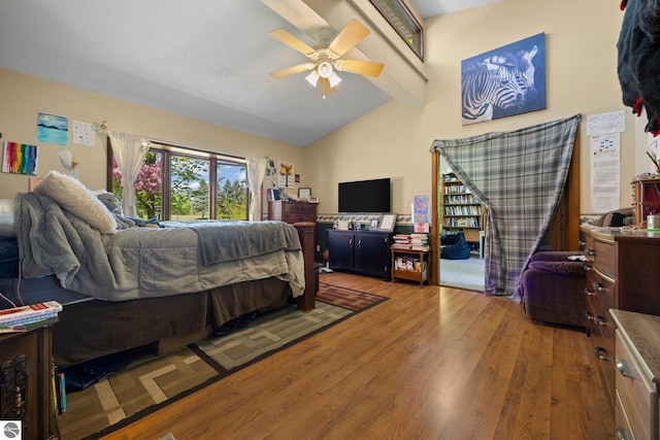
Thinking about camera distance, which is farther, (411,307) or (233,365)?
(411,307)

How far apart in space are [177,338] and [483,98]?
13.7 feet

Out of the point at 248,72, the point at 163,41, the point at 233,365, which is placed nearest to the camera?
the point at 233,365

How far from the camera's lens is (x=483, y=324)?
2.46 meters

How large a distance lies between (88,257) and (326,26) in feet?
8.20

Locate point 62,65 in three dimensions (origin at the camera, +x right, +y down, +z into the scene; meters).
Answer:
(-2.67, -1.55, 2.69)

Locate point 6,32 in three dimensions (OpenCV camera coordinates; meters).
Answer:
(-2.73, -1.59, 2.27)

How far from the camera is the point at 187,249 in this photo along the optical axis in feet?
6.07

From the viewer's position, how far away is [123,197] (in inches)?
133

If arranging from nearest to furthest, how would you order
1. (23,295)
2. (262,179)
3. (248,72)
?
(23,295) < (248,72) < (262,179)

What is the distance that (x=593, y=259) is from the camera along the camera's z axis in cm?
166

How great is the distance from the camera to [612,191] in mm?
2732

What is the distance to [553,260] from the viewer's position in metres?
2.63

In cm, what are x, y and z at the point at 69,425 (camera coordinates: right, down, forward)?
(-119, 94, 123)

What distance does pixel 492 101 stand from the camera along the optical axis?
3400mm

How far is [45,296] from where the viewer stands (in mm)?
1395

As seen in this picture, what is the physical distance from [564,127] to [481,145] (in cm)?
81

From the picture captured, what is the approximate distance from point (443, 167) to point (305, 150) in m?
3.58

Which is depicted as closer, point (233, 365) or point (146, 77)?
point (233, 365)

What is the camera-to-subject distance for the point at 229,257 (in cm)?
205

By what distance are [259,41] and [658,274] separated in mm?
3431

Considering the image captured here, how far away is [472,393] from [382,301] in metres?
1.63
